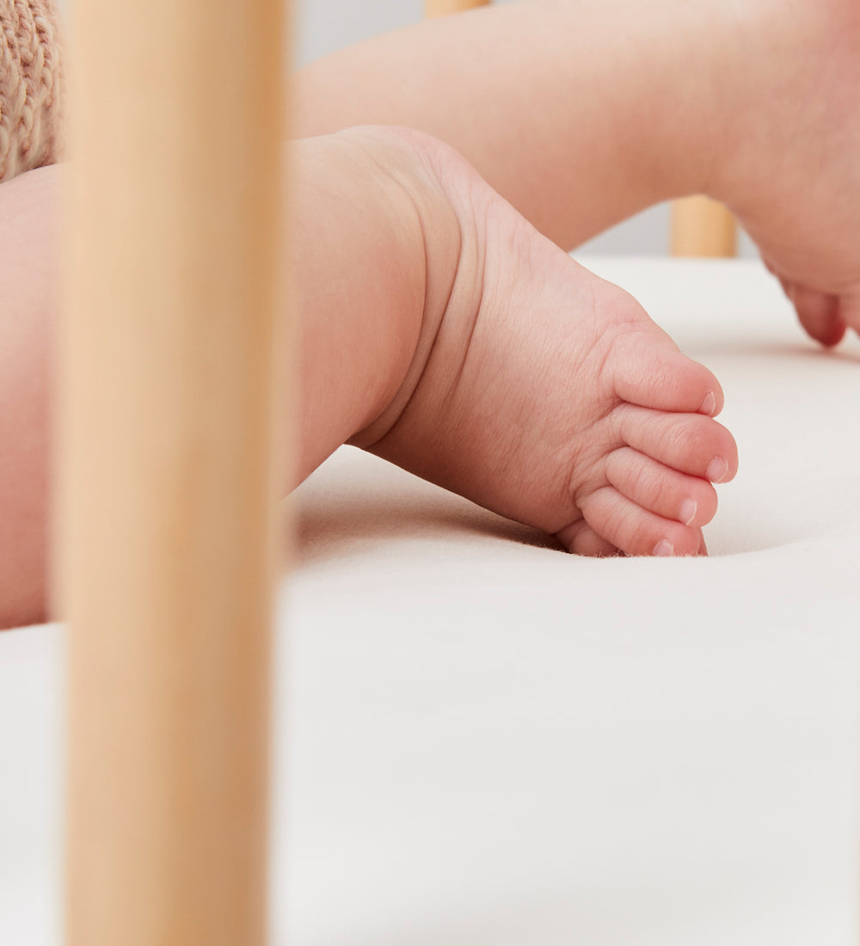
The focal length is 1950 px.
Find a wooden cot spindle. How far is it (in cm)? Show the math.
Position in the image: (702, 228)
Opposite edges: (672, 214), (736, 245)
Span in pixels = √((736 − 672)² + (245 − 214)²) = 71 px
Actual span ≈ 2.4 cm
Depth = focal length × actual span ÷ span in pixels = 1950 × 2.4 ÷ 71 = 65.9 cm
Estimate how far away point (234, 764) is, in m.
0.191
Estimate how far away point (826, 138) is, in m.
0.395
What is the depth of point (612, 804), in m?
0.219
